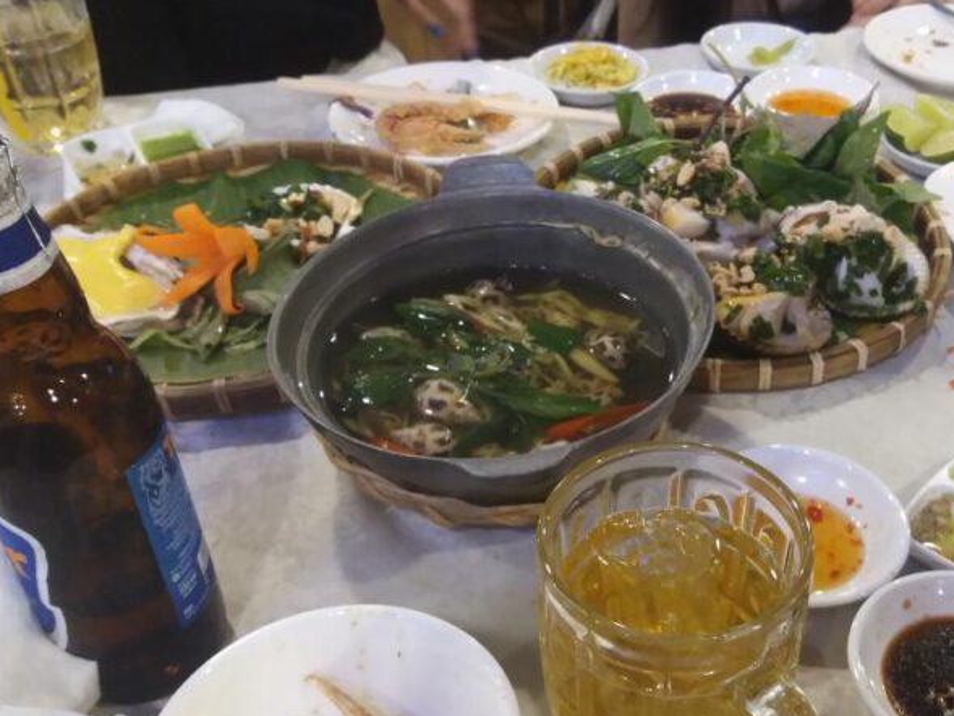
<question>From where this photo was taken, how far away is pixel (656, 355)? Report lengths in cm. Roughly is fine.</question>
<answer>69 cm</answer>
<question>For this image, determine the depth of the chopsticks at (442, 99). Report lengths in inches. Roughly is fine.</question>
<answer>37 in</answer>
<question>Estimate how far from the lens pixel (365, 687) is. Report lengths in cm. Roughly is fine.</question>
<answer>55 cm</answer>
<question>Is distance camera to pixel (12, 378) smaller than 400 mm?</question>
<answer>no</answer>
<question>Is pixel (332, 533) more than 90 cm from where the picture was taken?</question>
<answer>no</answer>
